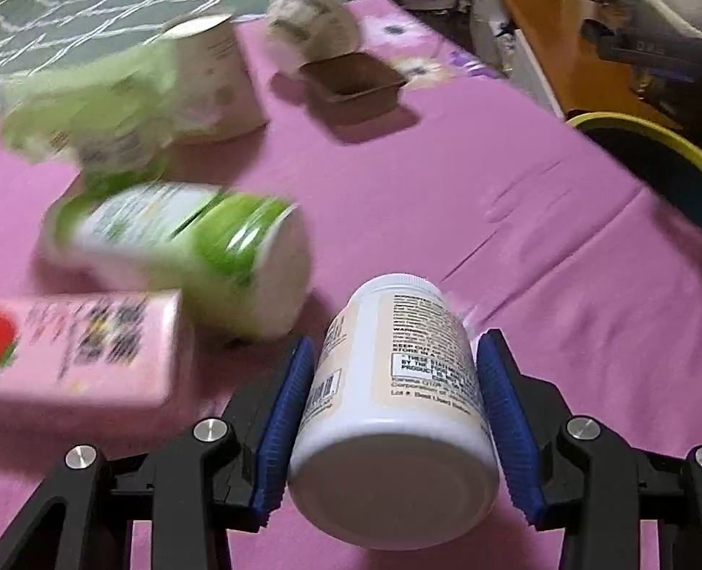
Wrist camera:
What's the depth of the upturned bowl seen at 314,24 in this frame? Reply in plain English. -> That's 30.2 cm.
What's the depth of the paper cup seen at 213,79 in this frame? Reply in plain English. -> That's 26.3 cm.
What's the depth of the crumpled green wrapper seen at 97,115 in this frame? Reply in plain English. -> That's 19.0 cm.
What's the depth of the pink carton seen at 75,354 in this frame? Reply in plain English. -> That's 14.4 cm.
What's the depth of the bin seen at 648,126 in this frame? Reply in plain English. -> That's 41.1 cm.
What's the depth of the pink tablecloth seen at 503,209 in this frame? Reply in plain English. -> That's 25.0 cm.
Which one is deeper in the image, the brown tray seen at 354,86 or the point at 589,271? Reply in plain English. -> It would be the brown tray seen at 354,86.
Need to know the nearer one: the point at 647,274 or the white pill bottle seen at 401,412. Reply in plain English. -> It's the white pill bottle seen at 401,412.
